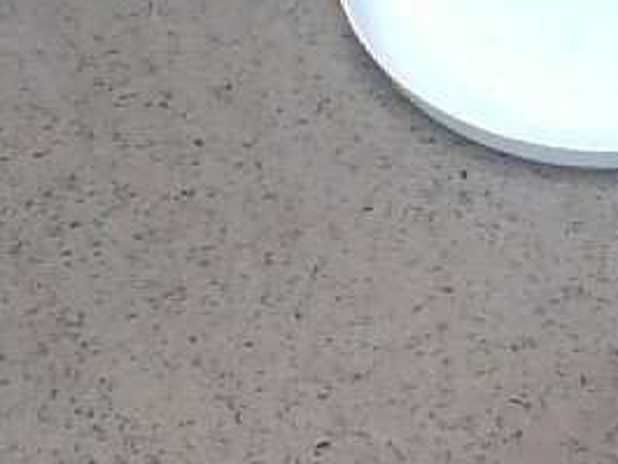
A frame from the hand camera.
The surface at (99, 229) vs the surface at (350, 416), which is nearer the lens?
the surface at (350, 416)
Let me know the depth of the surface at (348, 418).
31.7 centimetres
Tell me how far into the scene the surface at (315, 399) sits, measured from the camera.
32.2 centimetres
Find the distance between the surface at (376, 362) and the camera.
32.6 centimetres
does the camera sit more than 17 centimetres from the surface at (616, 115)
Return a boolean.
true
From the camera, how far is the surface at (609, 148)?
34.0 centimetres
